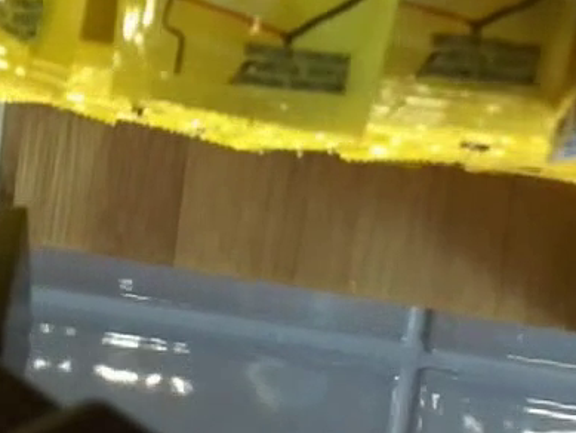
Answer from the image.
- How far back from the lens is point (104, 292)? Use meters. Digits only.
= 0.349
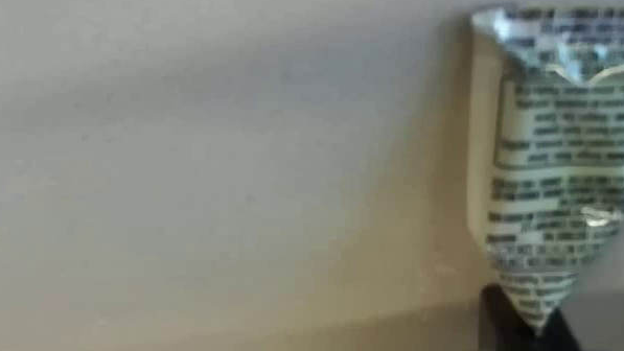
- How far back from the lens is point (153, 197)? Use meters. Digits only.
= 0.148
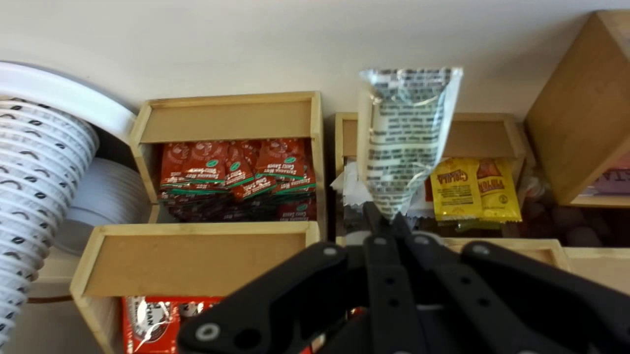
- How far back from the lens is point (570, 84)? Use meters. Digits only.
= 0.272
